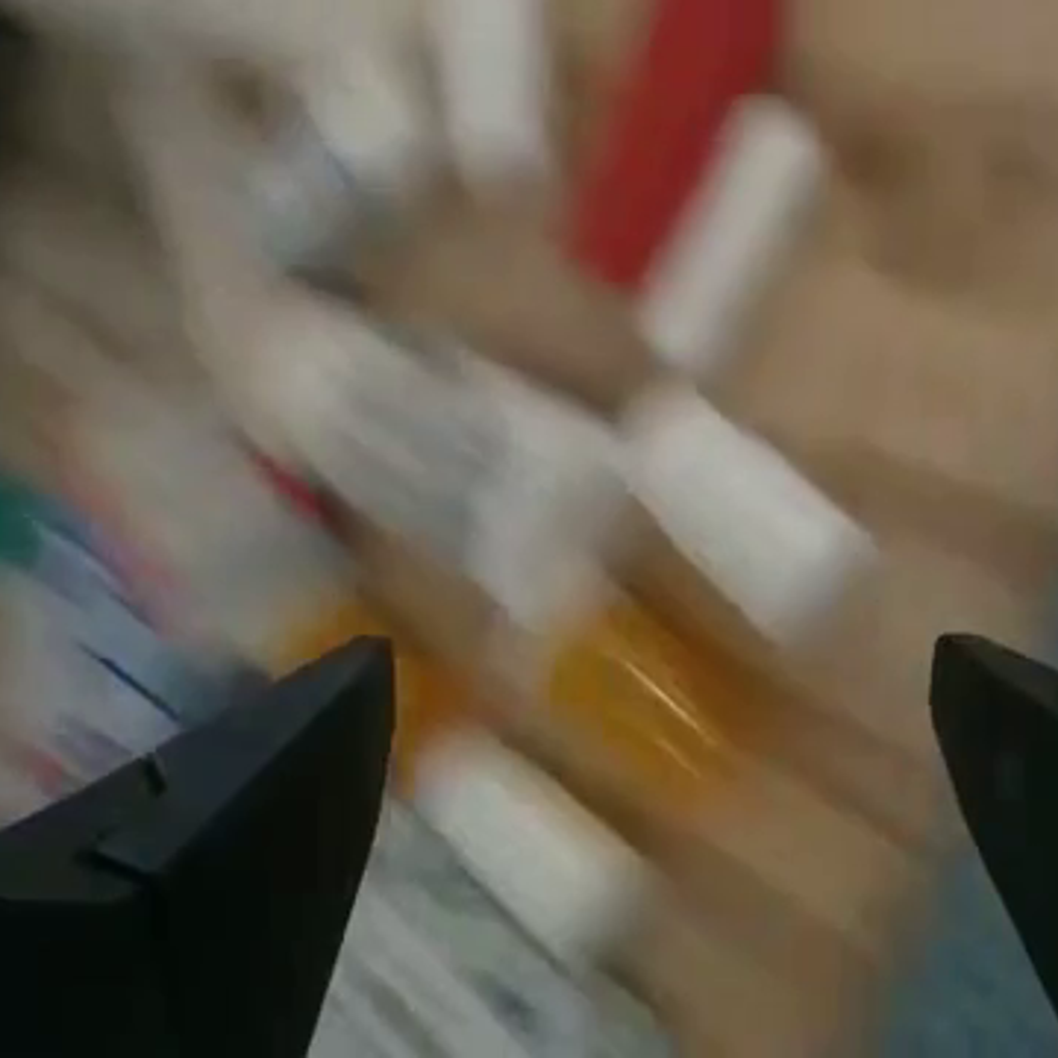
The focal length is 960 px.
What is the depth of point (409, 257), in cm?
37.3
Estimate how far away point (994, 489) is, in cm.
25.6
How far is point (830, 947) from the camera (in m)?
0.27
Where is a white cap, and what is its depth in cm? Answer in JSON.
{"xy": [736, 230], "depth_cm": 28.0}
